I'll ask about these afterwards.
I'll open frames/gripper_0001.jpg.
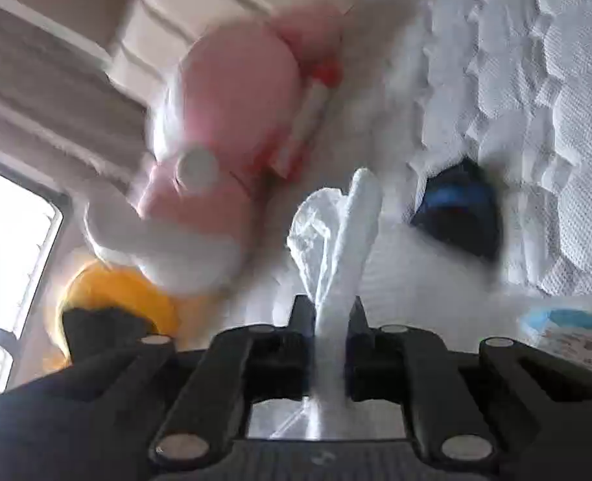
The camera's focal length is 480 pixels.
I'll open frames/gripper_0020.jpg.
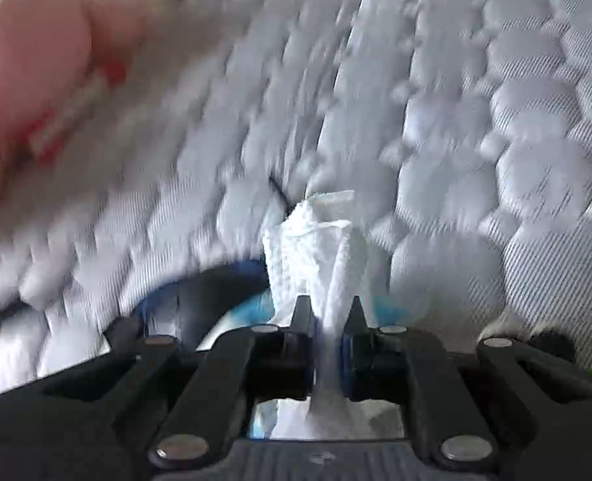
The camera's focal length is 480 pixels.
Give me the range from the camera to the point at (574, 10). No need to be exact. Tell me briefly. Close to 14 inches.
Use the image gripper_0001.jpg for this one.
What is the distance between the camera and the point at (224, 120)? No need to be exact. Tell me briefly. Around 24 inches.
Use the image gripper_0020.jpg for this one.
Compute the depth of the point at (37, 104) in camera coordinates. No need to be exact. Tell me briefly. Depth: 21 inches.
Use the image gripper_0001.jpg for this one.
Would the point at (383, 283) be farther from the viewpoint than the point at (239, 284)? no
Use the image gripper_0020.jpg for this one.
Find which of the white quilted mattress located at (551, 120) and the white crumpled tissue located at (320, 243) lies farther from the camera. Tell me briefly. Probably the white quilted mattress.
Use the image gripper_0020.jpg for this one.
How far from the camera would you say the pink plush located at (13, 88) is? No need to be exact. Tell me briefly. Somewhere near 19 inches.
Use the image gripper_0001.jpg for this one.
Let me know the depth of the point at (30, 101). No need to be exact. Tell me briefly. 67 inches from the camera.
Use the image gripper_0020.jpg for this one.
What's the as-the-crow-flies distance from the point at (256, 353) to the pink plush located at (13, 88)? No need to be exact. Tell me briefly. The distance is about 22 inches.
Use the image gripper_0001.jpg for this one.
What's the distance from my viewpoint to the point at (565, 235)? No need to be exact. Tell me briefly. Maybe 10 inches.
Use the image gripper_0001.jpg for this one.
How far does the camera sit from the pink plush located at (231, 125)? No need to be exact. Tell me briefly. About 24 inches.
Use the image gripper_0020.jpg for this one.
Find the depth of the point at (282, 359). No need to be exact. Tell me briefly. It's 4 inches away.
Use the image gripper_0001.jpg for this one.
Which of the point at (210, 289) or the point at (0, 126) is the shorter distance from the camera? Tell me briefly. The point at (210, 289) is closest.
